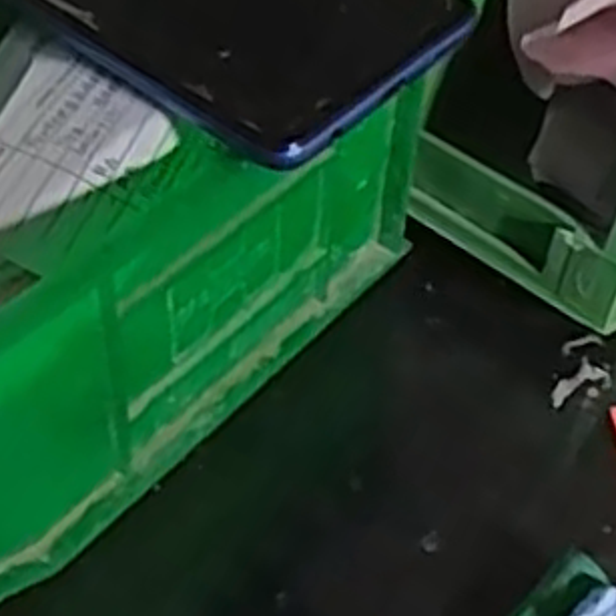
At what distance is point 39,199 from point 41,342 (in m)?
0.040

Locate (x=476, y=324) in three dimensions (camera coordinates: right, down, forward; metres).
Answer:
(0.050, 0.005, 0.357)

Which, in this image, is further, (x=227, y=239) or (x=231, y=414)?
(x=231, y=414)

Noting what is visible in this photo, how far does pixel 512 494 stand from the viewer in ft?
1.057

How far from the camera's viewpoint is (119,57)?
0.930 ft

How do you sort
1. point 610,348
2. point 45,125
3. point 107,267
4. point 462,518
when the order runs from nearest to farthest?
point 107,267 < point 45,125 < point 462,518 < point 610,348

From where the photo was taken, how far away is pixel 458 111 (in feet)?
1.286

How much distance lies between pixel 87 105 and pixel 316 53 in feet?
0.181

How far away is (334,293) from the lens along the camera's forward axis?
0.356 m

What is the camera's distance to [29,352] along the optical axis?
0.250 metres

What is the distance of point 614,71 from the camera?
0.351 meters

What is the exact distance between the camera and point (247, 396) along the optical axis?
1.094ft

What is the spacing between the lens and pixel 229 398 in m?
0.330

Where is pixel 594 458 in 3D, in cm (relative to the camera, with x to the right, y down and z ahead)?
(7.8, 4.1, 32.7)

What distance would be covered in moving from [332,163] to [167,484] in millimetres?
93

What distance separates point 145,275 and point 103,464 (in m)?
0.057

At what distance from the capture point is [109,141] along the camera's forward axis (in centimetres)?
27.9

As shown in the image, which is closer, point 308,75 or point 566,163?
point 308,75

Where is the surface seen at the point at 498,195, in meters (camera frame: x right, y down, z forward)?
(0.054, -0.032, 0.343)

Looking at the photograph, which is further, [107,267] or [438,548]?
[438,548]

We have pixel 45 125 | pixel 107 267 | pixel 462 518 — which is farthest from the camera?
pixel 462 518

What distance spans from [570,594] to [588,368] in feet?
0.259

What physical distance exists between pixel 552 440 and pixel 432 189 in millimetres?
82
